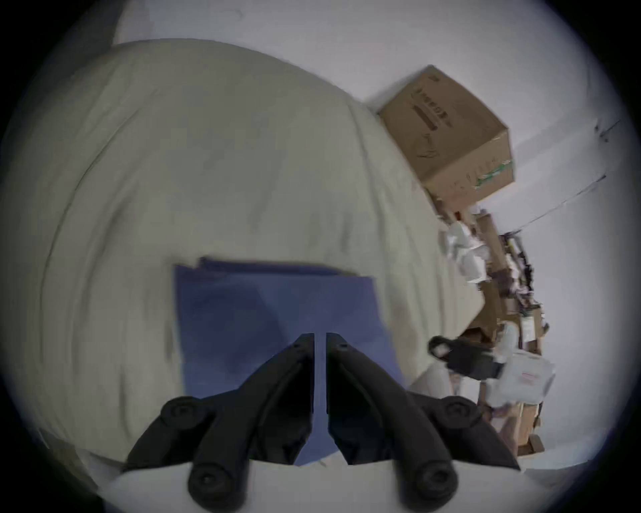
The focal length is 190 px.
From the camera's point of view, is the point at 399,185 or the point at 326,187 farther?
the point at 399,185

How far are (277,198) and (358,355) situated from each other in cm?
20.9

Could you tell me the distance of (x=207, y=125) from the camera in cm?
20.7

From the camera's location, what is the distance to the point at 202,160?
188 mm

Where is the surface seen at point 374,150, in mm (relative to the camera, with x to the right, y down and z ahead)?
(168, -335, 522)

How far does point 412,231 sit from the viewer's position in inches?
17.24

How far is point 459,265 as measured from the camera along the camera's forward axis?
0.641 meters

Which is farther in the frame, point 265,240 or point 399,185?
point 399,185

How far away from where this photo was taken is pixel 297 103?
383 mm

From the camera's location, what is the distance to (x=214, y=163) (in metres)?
0.196

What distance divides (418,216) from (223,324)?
554mm

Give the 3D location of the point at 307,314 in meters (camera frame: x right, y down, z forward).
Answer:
(-0.014, 0.060, 0.192)

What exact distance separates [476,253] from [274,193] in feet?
2.872

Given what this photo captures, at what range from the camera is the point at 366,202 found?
1.168 ft

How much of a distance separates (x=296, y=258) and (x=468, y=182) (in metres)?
0.968

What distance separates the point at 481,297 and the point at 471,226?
0.534 meters

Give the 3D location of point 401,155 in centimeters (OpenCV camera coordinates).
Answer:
(35.8, -45.2, 72.1)

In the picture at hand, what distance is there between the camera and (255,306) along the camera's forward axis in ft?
0.550

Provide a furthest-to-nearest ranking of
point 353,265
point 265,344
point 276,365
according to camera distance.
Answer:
point 353,265
point 265,344
point 276,365

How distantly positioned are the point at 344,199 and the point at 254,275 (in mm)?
210

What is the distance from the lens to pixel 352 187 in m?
0.347

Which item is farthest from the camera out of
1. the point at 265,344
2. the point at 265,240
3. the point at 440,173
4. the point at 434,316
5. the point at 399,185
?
the point at 440,173

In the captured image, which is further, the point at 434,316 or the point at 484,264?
the point at 484,264
